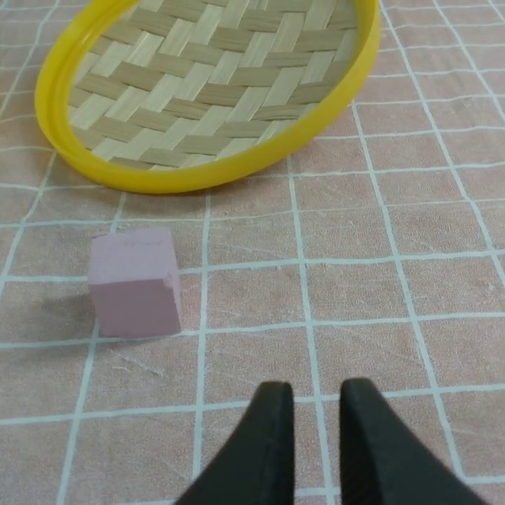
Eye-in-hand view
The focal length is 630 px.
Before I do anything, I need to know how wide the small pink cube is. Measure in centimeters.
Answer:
3.6 cm or so.
